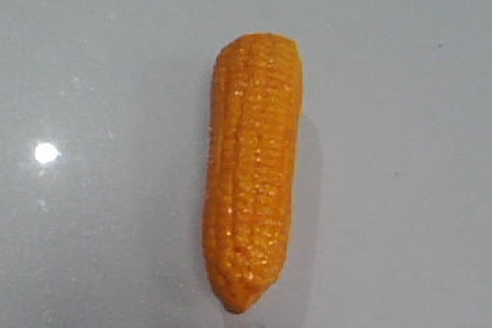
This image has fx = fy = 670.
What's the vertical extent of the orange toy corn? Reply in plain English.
The orange toy corn rises 4.5 cm from the work surface.
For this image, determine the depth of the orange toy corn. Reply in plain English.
Along the camera's viewing axis, the orange toy corn is 30.6 cm out.
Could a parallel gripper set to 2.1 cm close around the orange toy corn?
no
